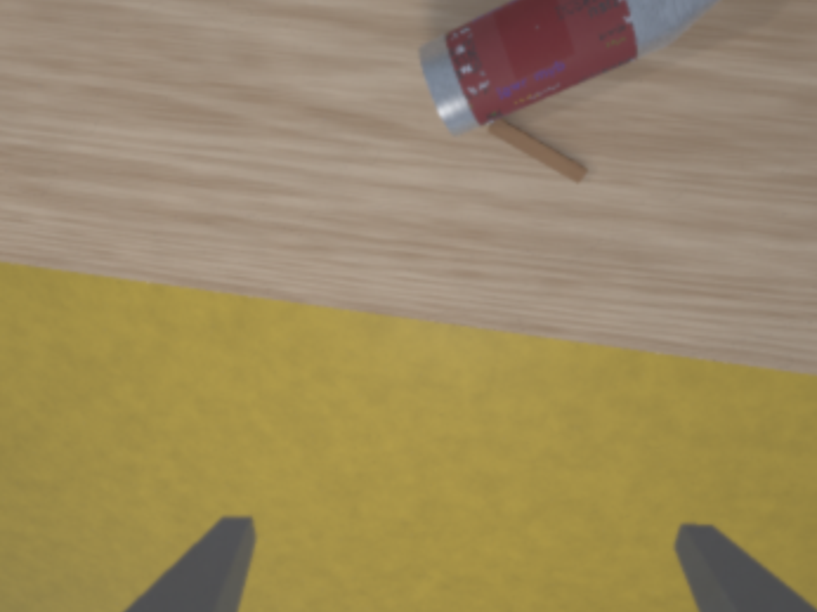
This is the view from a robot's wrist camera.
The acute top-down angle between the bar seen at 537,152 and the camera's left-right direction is 28 deg.
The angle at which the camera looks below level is 56 deg.
